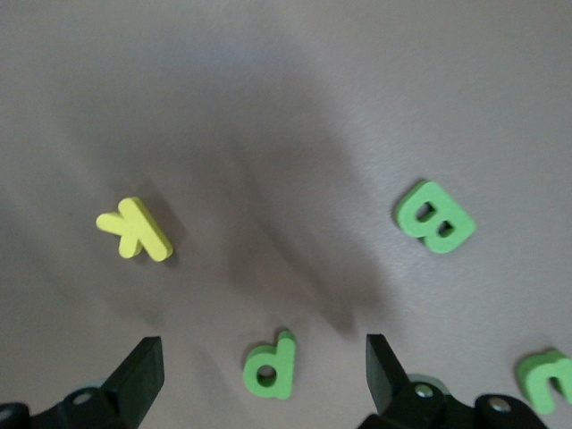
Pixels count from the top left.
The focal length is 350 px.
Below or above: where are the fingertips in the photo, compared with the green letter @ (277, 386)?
above
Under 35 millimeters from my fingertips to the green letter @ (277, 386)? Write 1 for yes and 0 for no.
1
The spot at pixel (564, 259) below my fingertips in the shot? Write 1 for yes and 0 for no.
0
